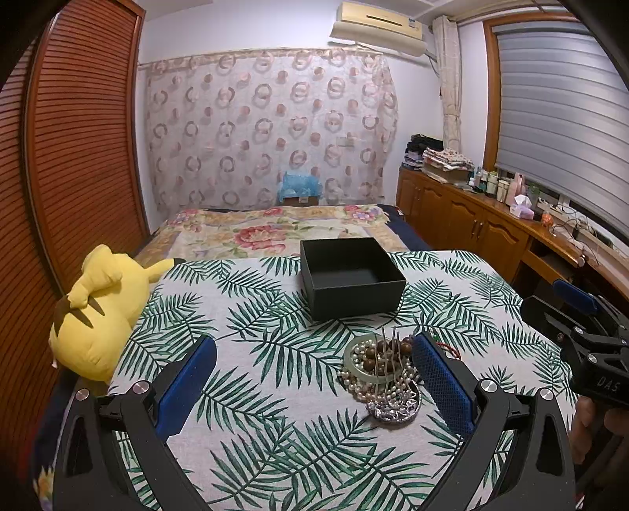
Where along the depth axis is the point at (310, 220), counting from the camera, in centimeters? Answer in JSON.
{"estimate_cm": 137.1}
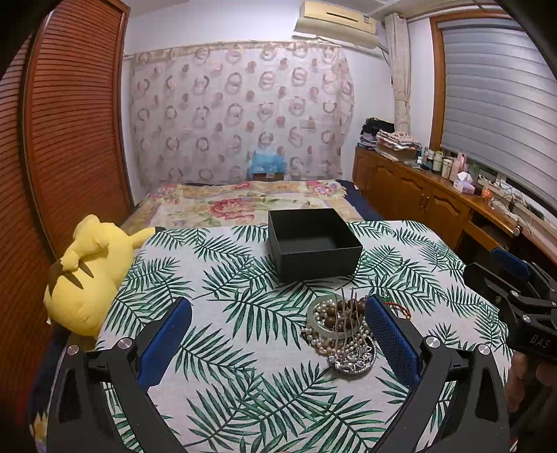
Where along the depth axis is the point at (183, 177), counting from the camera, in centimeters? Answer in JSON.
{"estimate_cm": 198.9}
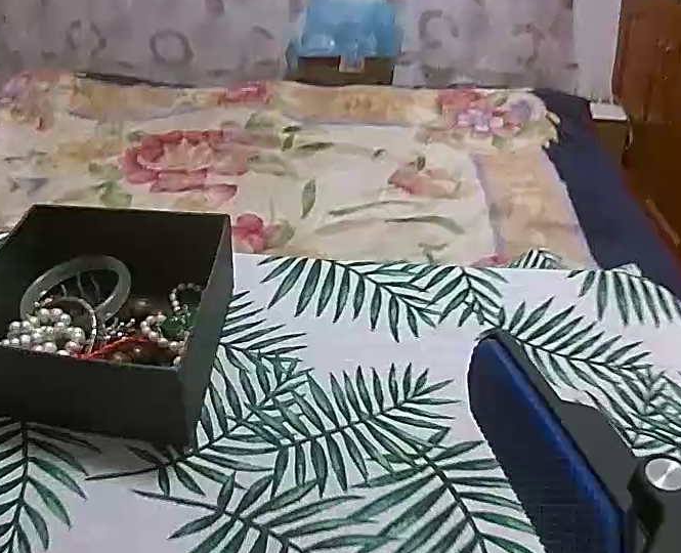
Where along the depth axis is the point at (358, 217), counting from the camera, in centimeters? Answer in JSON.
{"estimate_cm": 102.3}
